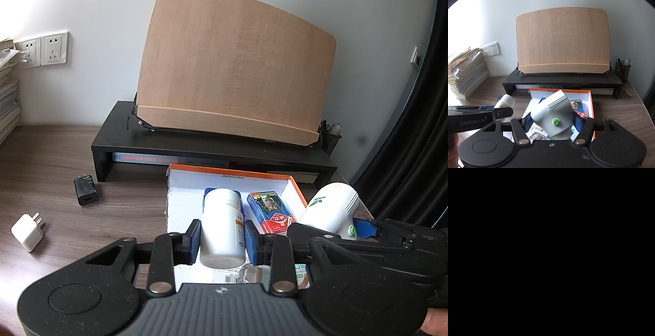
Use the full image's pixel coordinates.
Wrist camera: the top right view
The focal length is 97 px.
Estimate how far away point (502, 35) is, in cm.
46.6
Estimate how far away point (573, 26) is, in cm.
30.2
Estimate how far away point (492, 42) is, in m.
0.495
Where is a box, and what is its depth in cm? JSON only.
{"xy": [591, 103], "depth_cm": 27.3}
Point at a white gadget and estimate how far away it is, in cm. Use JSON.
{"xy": [552, 114], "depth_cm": 11.0}
